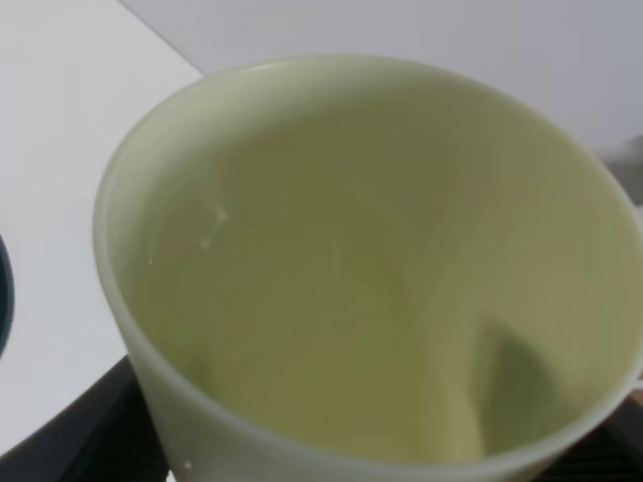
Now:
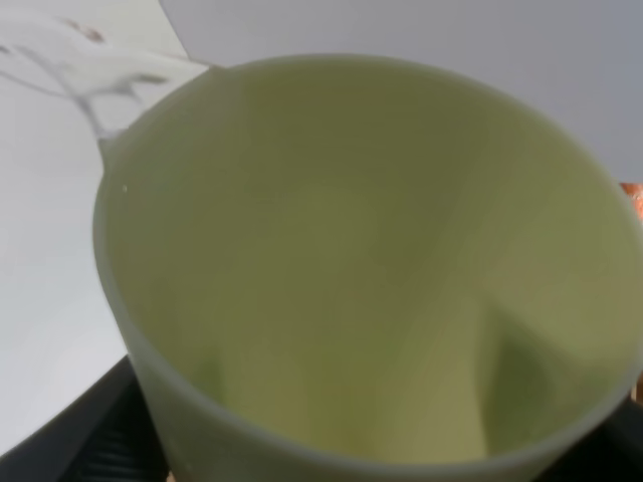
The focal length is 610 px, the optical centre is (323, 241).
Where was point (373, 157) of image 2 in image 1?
[405, 218]
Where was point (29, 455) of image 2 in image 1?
on the gripper
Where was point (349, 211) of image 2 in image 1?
[406, 271]
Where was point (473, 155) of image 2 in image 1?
[494, 187]
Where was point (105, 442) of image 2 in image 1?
on the gripper
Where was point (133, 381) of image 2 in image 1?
on the gripper
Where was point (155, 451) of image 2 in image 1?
on the gripper
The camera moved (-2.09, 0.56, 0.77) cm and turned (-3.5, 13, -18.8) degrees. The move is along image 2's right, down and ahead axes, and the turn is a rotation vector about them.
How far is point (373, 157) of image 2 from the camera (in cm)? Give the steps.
Match in image 1: (405, 218)
Lens distortion: small
Without the rotation = (405, 218) rotated by (3.5, -13, 18.8) degrees = (278, 186)
Disparity in x = 278 - 373 = -95 px
Pixels from centre = 278 - 323 = -45 px
Depth = (focal length * move right - pixels from centre * move ahead) / disparity = (610 * (-2.09) - (-45) * 0.77) / (-95) = (-1274.9 - (-34.65)) / (-95) = -1240.25 / (-95) = 13.1 cm
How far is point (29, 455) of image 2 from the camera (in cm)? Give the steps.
Match in image 1: it moves with the camera, so can't triangulate
Depth: about 7.8 cm
